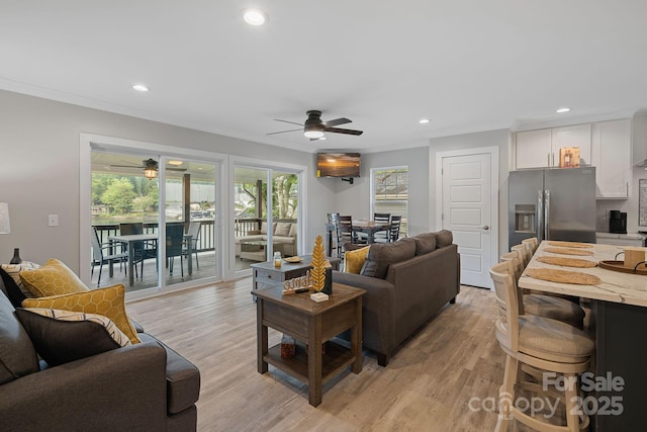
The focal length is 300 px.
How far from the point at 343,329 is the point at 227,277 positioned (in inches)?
136

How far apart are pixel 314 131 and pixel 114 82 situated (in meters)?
2.19

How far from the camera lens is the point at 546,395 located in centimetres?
205

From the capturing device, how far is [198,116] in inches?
169

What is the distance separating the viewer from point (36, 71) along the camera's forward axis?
9.34 feet

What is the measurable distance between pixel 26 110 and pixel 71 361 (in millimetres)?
3434

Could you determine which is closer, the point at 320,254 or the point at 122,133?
the point at 320,254

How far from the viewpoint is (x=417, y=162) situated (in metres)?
6.14

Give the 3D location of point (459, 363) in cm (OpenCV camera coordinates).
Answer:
(115, 124, 253)

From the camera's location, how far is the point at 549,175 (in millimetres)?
4074

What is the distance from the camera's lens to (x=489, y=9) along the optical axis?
6.44 ft

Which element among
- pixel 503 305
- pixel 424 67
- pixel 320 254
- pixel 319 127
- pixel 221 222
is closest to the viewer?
pixel 503 305

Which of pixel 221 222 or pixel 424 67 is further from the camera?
pixel 221 222

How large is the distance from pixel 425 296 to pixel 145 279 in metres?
4.17

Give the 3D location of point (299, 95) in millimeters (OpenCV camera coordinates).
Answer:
(-278, -1408, 3510)

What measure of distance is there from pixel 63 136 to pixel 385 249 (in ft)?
12.7

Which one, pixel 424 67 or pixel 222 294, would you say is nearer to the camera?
pixel 424 67

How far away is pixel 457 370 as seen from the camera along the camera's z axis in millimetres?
2420

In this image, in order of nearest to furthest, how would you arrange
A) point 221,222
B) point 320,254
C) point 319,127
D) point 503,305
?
point 503,305 → point 320,254 → point 319,127 → point 221,222

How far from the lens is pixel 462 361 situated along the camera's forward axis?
2559 mm

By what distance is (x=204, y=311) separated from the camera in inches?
147

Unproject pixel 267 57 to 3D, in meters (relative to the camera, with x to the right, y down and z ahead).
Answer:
(-0.49, -1.37, 2.60)

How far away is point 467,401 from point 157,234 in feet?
14.5
